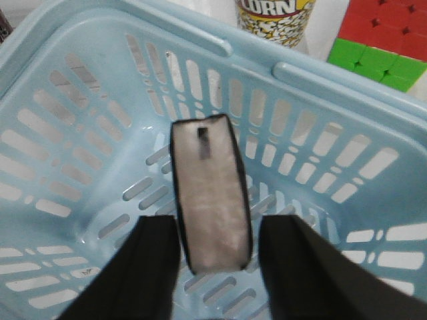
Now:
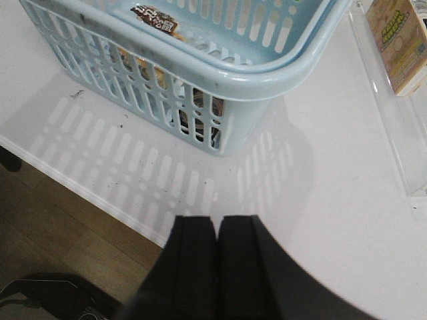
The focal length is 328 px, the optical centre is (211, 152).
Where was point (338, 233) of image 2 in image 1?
out of view
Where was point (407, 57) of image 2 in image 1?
out of view
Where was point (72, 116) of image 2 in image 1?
hidden
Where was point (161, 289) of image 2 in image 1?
on the gripper
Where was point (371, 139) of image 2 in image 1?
out of view
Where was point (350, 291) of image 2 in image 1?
out of view
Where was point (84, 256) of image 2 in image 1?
hidden
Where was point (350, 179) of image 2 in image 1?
out of view
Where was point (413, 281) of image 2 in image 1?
out of view
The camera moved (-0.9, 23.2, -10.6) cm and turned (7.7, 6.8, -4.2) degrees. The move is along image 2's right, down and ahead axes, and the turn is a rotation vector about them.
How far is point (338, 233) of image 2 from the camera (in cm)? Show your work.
Match in image 1: out of view, so can't triangulate
Estimated depth ~ 36.1 cm
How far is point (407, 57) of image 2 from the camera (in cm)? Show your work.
Match in image 1: out of view, so can't triangulate
Estimated depth ~ 41.8 cm
